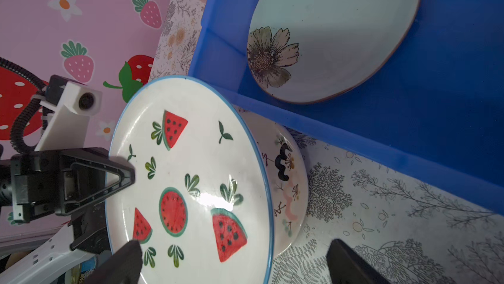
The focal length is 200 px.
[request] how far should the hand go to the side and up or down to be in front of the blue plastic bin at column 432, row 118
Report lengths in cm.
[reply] right by 18.1 centimetres, up by 2.2 centimetres
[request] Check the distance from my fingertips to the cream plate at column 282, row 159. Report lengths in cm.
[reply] 18.9 centimetres
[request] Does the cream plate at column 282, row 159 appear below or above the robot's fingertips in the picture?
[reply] above
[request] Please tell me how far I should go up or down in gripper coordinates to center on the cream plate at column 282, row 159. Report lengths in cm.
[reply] down by 5.7 centimetres
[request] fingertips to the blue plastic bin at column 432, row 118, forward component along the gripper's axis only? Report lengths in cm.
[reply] 10.5 centimetres
